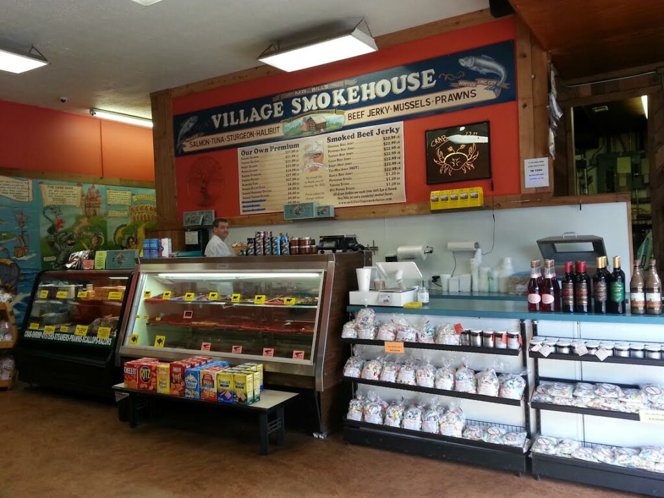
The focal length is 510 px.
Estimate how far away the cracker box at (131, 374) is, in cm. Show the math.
Endpoints: (132, 360), (130, 388)
True span ≈ 24.1 cm
Apparent span = sqrt((132 - 130)^2 + (388 - 360)^2) = 28 px
Distance = focal length * true span / apparent span = 510 * 24.1 / 28 = 439.0 cm
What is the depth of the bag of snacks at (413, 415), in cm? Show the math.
Endpoints: (412, 404), (412, 430)
True span ≈ 18.2 cm
Apparent span = 430 - 404 = 26 px
Distance = focal length * true span / apparent span = 510 * 18.2 / 26 = 357.0 cm
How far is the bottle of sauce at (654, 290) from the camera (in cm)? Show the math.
Endpoints: (652, 258), (653, 314)
True span ≈ 32.4 cm
Apparent span = sqrt((653 - 652)^2 + (314 - 258)^2) = 56 px
Distance = focal length * true span / apparent span = 510 * 32.4 / 56 = 295.1 cm
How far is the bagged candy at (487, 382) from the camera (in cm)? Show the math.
Endpoints: (488, 368), (488, 396)
True span ≈ 18.0 cm
Apparent span = 396 - 368 = 28 px
Distance = focal length * true span / apparent span = 510 * 18.0 / 28 = 327.9 cm
